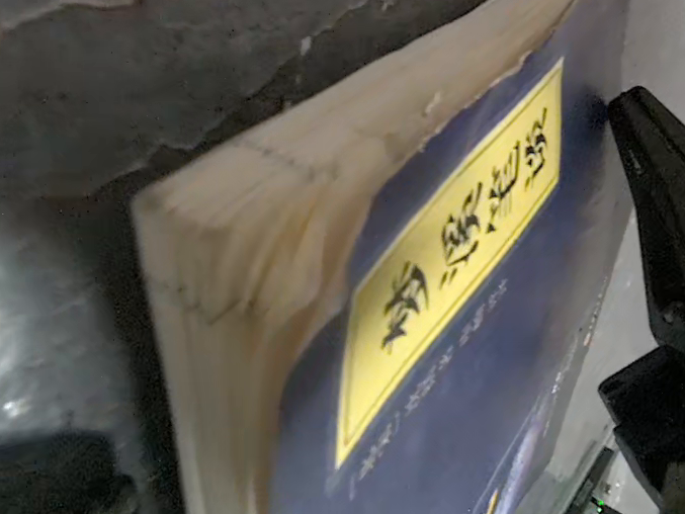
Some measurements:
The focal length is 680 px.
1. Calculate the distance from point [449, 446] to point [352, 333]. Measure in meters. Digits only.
0.072
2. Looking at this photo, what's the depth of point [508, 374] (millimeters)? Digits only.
181
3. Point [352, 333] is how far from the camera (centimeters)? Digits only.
8.6
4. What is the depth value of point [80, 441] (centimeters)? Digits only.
9.7
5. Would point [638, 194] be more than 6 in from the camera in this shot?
Yep.
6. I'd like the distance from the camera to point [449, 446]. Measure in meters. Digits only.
0.150
